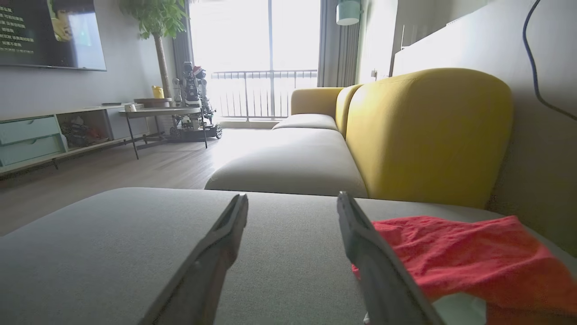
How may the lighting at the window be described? Bright and overexposed daylight
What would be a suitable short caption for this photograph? Gripper above a grey and yellow sofa
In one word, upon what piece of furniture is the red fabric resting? Sofa
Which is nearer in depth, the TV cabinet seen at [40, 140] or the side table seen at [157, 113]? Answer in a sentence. Between the TV cabinet seen at [40, 140] and the side table seen at [157, 113], the lens is nearest to the TV cabinet.
